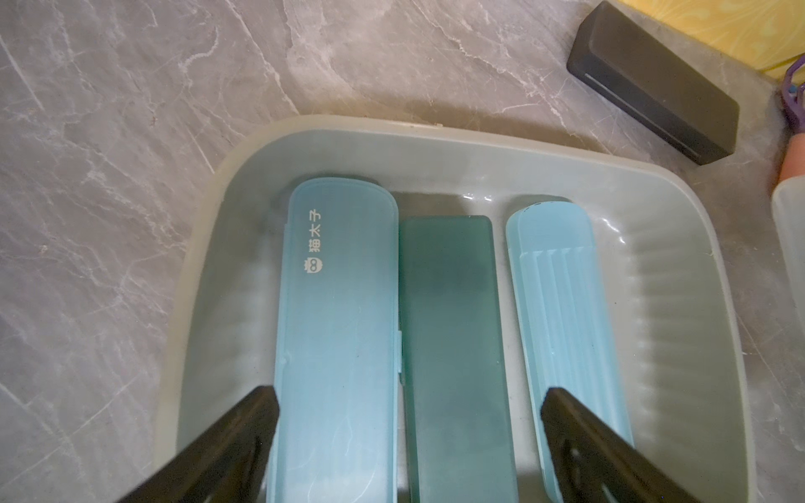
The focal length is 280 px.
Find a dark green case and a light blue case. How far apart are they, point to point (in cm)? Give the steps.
Dark green case: pixel (454, 372), depth ≈ 18.7 cm
Light blue case: pixel (333, 451), depth ≈ 16.7 cm
Difference in the image plane ≈ 8.3 cm
Depth difference = 18.7 - 16.7 = 2.0 cm
Total distance = sqrt(difference in the image plane^2 + depth difference^2) = sqrt(8.3^2 + 2.0^2) = 8.5 cm
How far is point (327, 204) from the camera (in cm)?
18.4
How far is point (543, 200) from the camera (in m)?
0.248
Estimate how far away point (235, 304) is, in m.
0.166
